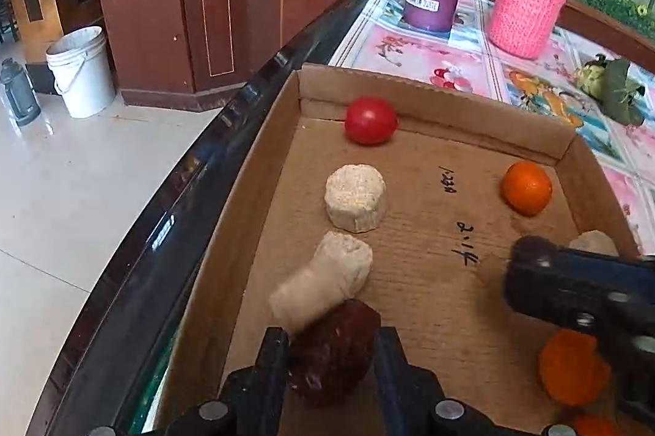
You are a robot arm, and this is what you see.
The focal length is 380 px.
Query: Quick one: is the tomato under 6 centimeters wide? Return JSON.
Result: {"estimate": true}
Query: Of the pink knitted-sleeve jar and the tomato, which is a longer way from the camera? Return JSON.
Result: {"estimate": "pink knitted-sleeve jar"}
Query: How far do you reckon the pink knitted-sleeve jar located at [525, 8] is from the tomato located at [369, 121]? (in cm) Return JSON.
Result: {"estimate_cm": 29.6}
